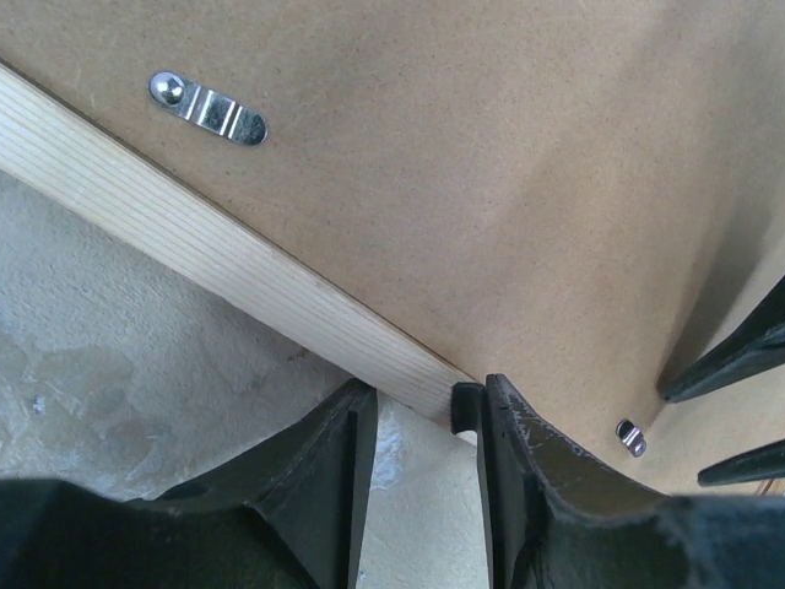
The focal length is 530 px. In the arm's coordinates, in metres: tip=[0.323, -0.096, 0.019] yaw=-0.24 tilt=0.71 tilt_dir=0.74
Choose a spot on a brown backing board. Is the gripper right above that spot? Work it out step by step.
Brown backing board: at (553, 172)
Spot straight below the gripper: (428, 388)
Gap right in the image ≈ 0.041 m
Gap up in the image ≈ 0.058 m
Image right, in the arm's axes = (cos(yaw), sin(yaw)) = (cos(-0.24), sin(-0.24)) = (0.971, -0.238)
Image up, in the arm's axes = (-sin(yaw), cos(yaw)) = (0.238, 0.971)
Move = gap right * image right + gap up * image up = 0.041 * (0.971, -0.238) + 0.058 * (0.238, 0.971) = (0.054, 0.047) m
Target = tip + move = (0.323, -0.096) + (0.054, 0.047) = (0.377, -0.049) m
Length of the move = sqrt(0.054^2 + 0.047^2) = 0.072 m
Lined up (within 0.02 m)? 0.072 >= 0.02, so no
